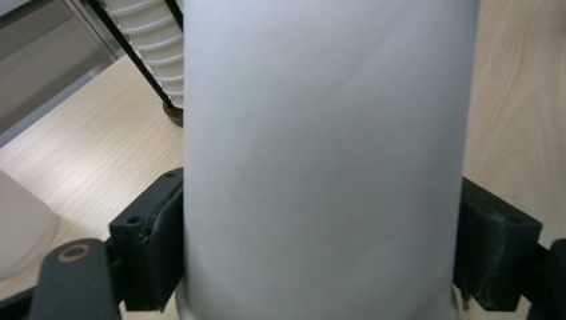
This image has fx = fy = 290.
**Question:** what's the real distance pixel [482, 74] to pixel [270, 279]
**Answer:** around 8.8 inches

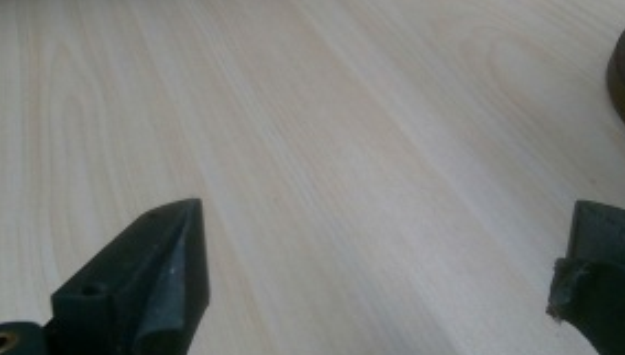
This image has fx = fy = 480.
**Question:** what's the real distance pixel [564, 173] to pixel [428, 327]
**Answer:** around 3.2 inches

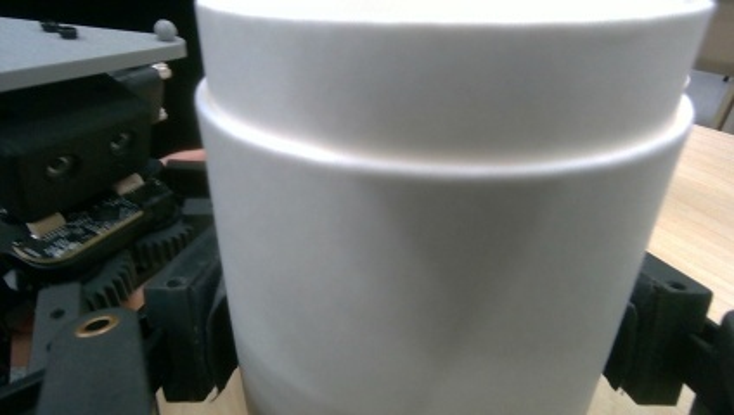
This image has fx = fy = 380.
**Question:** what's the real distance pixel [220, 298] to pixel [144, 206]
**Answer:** around 2.8 inches

